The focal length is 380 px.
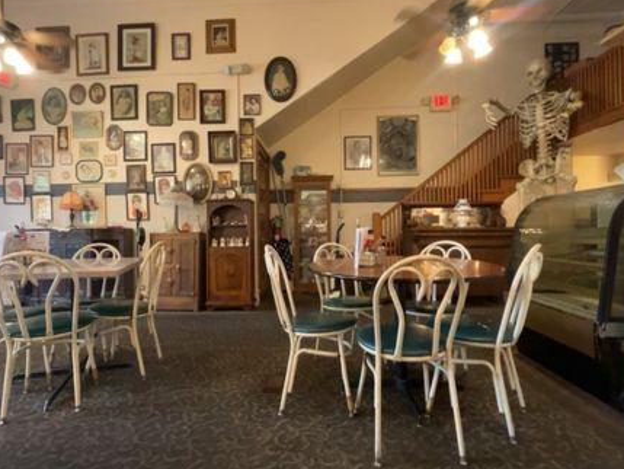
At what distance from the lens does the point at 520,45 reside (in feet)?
22.4

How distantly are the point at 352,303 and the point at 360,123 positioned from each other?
4610 millimetres

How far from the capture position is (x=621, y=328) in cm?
236

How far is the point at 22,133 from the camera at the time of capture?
543 cm

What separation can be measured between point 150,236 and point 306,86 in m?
3.04

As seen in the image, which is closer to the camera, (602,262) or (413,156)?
(602,262)

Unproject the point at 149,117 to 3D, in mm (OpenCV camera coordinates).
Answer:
(-2349, -1685, 5342)

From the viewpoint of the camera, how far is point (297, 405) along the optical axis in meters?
2.39

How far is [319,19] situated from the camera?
5.33 metres

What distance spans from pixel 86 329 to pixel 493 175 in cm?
585

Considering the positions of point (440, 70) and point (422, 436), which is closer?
point (422, 436)

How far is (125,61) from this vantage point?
532 centimetres

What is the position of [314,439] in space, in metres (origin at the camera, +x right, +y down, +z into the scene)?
(0.01, 1.09, 2.02)

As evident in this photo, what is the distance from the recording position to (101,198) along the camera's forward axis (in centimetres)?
541

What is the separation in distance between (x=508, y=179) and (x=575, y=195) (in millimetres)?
3172

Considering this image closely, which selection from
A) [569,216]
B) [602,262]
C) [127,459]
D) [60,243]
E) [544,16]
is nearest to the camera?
[127,459]

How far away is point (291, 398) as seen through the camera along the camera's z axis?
2493 millimetres

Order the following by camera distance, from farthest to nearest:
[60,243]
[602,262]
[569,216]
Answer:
[60,243]
[569,216]
[602,262]

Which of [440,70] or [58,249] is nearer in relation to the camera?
[58,249]

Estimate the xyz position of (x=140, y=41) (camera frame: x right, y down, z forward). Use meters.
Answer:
(-2.47, -2.76, 5.31)

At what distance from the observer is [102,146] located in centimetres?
539

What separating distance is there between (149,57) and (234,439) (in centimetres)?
526

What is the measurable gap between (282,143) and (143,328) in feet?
13.3
